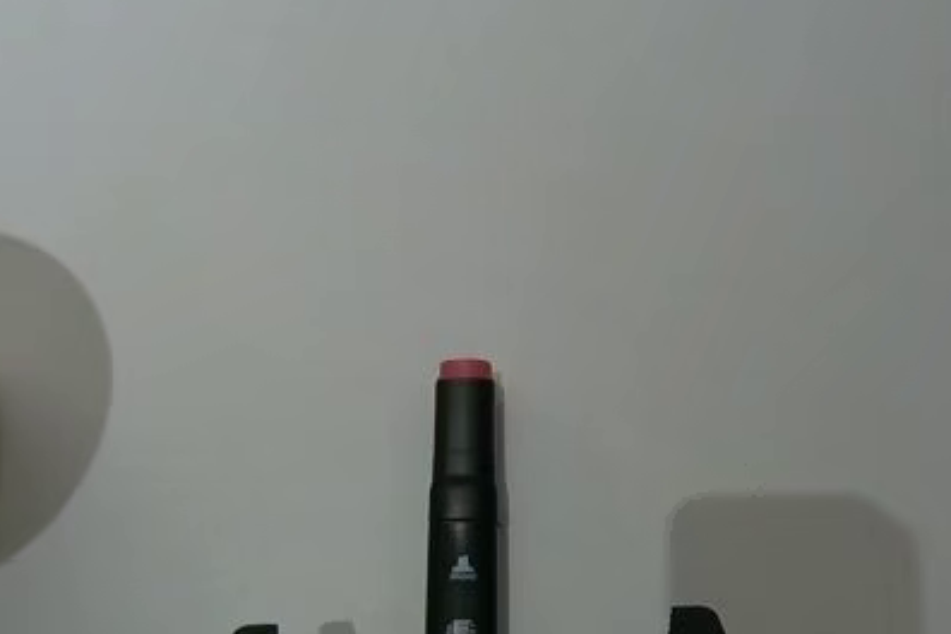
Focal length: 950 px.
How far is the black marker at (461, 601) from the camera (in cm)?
19.3
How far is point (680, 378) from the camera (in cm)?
22.2
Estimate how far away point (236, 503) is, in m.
0.221
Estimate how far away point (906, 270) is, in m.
0.226
